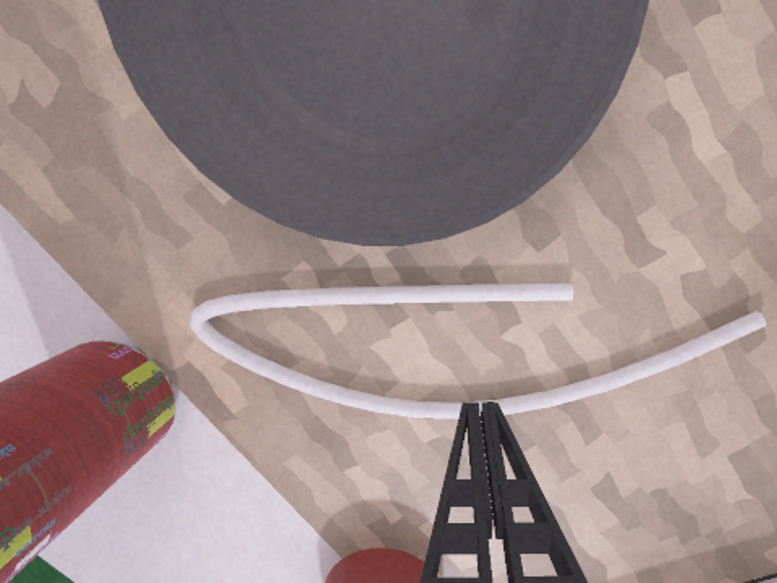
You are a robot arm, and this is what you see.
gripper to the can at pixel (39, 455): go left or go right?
Left

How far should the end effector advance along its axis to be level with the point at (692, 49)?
8.8cm

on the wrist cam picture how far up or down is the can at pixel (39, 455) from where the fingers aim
2.6cm down

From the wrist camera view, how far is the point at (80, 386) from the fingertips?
14.5cm

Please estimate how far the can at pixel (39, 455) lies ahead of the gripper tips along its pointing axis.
1.5cm

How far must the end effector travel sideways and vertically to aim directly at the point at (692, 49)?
8.0cm right; 8.8cm up

